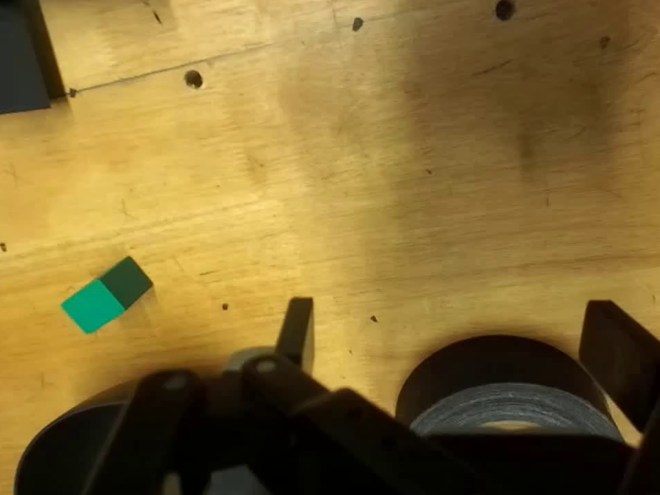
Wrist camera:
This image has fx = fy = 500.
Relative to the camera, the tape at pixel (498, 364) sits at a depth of 26.8 centimetres.
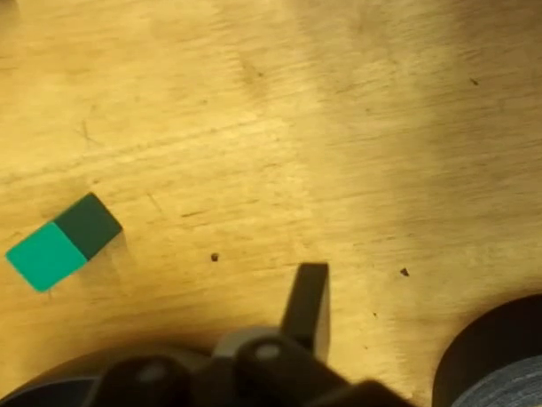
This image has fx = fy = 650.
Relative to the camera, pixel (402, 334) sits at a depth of 31.5 centimetres.
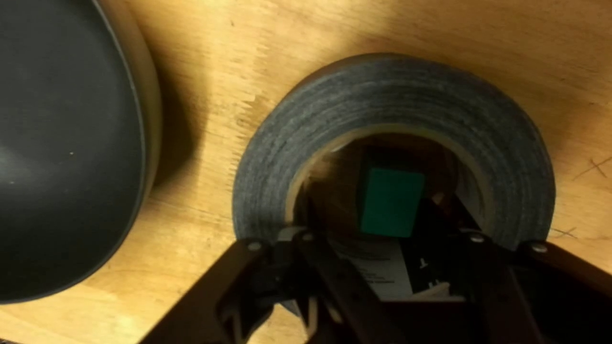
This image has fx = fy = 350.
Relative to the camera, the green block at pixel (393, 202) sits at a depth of 15.2 centimetres.
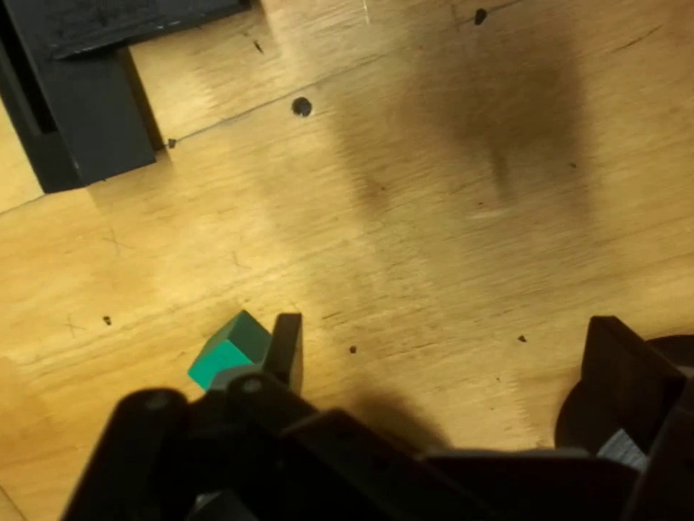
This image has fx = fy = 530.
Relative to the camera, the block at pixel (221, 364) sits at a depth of 27.1 centimetres.
